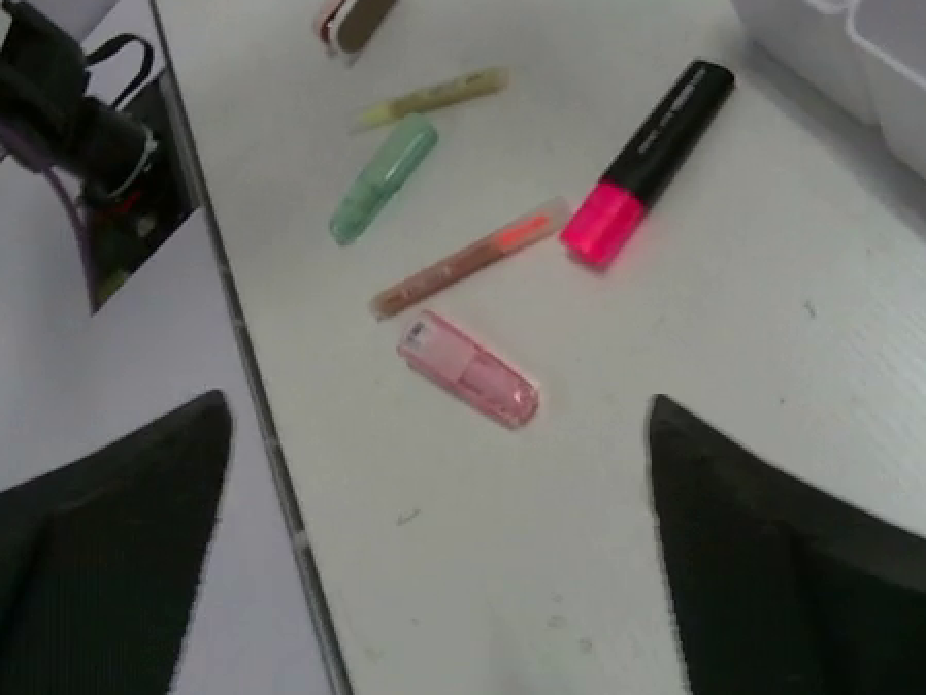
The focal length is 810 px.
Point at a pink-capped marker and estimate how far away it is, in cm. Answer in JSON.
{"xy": [652, 159], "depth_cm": 35.4}
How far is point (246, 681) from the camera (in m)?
0.384
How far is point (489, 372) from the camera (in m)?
0.365
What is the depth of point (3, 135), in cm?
55.0
